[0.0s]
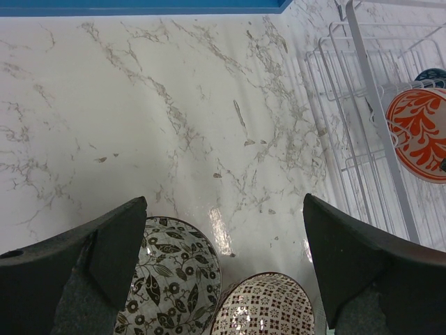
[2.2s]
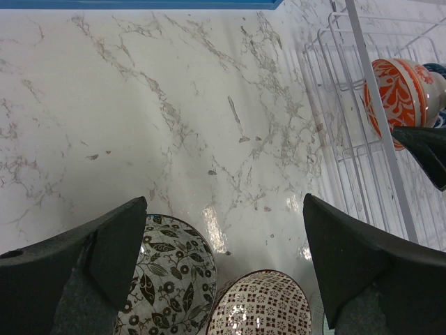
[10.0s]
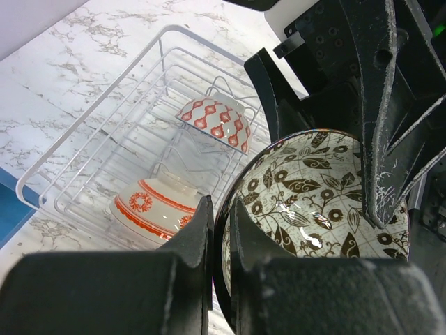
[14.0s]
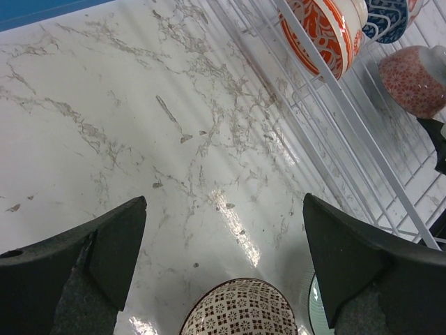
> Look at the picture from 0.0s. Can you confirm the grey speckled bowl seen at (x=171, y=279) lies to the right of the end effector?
no
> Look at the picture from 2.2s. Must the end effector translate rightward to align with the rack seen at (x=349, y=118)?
yes
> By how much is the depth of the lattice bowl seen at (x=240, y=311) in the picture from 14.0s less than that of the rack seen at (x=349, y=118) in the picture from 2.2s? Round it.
6 inches
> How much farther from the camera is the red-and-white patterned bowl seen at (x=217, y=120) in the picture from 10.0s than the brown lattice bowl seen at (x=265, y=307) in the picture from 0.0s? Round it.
3 inches
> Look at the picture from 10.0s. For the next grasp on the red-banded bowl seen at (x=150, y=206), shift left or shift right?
left
